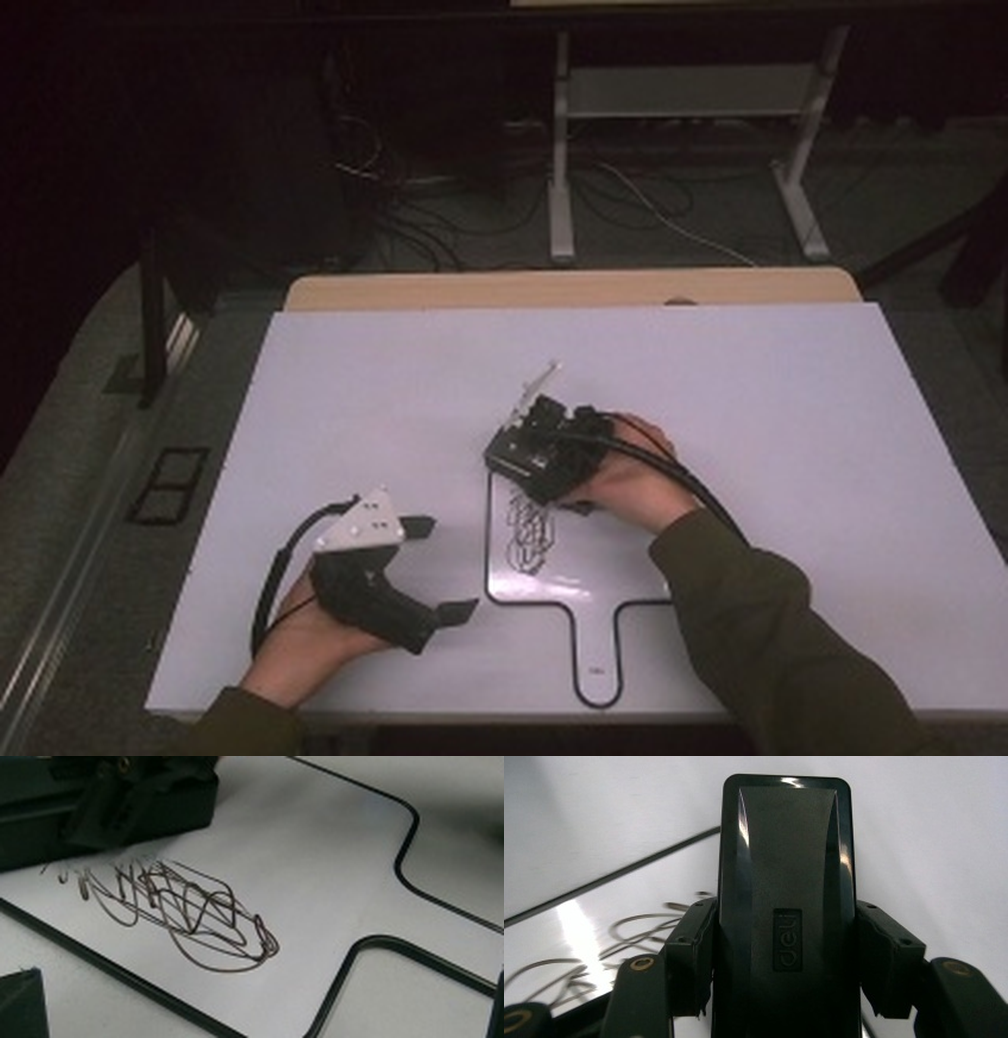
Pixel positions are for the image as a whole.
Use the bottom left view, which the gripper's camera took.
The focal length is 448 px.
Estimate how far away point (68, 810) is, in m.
0.185
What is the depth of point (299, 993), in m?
0.174
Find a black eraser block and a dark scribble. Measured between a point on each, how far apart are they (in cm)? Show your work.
Black eraser block: pixel (3, 803), depth ≈ 17.7 cm
Dark scribble: pixel (171, 911), depth ≈ 19.3 cm
Difference across the image ≈ 7.7 cm
Depth difference = 19.3 - 17.7 = 1.6 cm
Total distance = sqrt(difference across the image^2 + depth difference^2) = sqrt(7.7^2 + 1.6^2) = 7.9 cm
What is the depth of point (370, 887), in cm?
22.3
